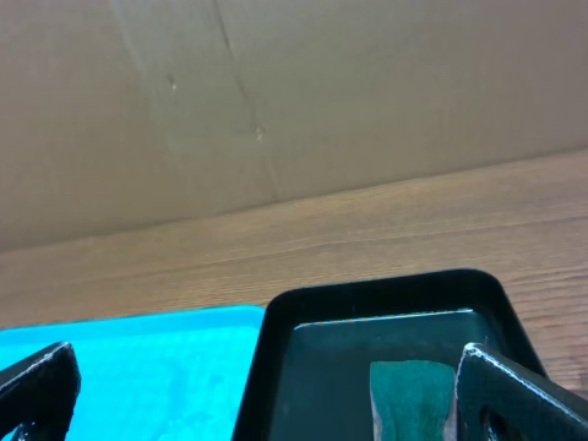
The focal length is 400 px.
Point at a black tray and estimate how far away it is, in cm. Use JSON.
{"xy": [338, 326], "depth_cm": 35.8}
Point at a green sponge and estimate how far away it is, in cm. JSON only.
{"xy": [412, 385], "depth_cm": 25.5}
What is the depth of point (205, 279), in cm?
50.8
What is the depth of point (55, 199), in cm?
75.9
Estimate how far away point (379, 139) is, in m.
0.58
